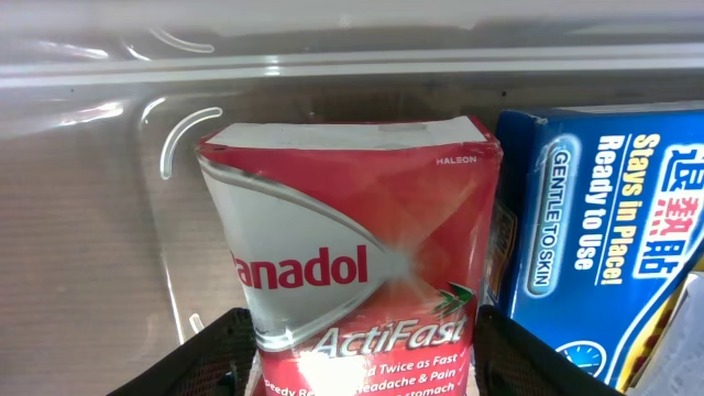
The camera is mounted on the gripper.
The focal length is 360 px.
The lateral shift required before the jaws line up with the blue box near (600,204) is 6.3 cm right.
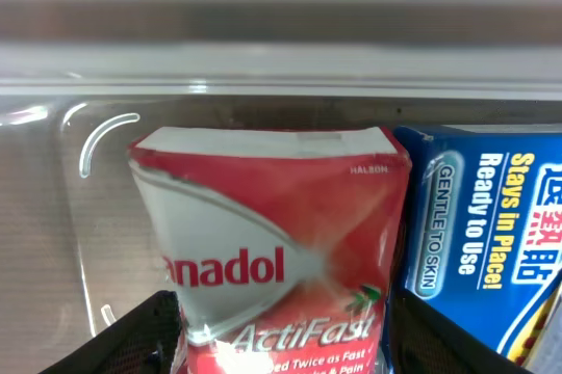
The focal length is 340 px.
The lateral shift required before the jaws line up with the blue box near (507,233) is 6.6 cm right.
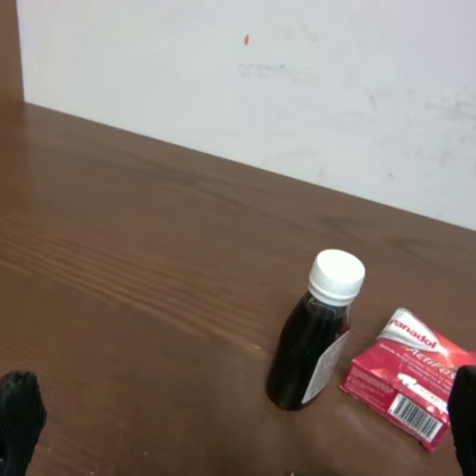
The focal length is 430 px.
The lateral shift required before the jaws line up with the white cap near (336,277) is 5.7 cm right.
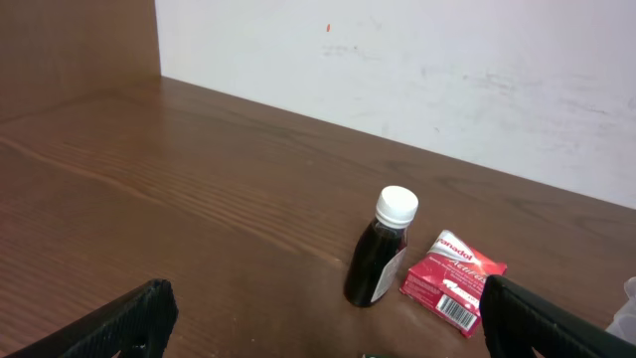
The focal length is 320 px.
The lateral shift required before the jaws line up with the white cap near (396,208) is 5.7 cm right.
